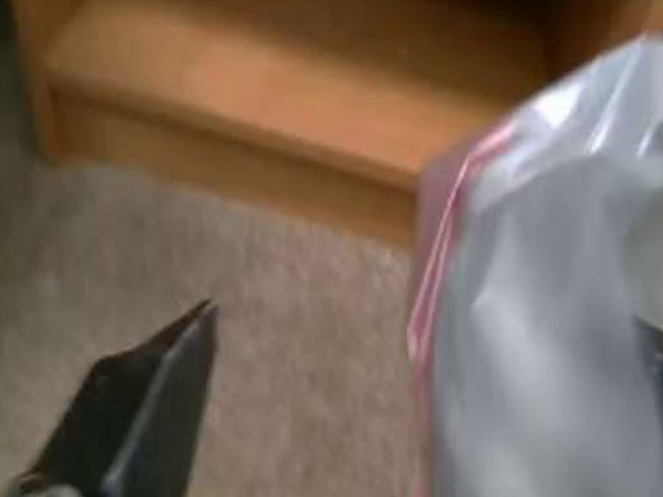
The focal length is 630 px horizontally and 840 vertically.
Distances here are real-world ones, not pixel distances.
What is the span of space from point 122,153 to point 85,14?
0.081m

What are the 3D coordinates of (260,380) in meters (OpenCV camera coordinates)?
(-0.045, 0.064, 0.401)

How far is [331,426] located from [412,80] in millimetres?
221

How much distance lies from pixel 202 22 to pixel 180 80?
0.057 m

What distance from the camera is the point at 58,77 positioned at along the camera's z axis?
1.472 ft

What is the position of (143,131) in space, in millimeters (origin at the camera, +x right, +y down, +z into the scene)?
(-135, -62, 463)

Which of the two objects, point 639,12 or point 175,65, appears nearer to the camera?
point 639,12

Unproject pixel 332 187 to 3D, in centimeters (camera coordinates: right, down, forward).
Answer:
(0.2, -3.2, 46.3)

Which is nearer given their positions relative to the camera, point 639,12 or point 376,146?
point 639,12

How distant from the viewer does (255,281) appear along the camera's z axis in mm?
443

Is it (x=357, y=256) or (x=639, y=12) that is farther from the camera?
(x=357, y=256)

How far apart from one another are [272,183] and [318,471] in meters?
0.171

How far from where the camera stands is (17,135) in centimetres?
48.8

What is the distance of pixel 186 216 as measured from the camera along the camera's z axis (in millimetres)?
467

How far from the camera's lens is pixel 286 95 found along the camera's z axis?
0.467 meters

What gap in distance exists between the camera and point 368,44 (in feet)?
1.690

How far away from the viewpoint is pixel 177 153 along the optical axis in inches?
18.49

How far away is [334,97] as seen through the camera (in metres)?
0.474

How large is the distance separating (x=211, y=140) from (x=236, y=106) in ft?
0.085

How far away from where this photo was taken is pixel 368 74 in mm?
495

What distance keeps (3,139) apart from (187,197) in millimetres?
144
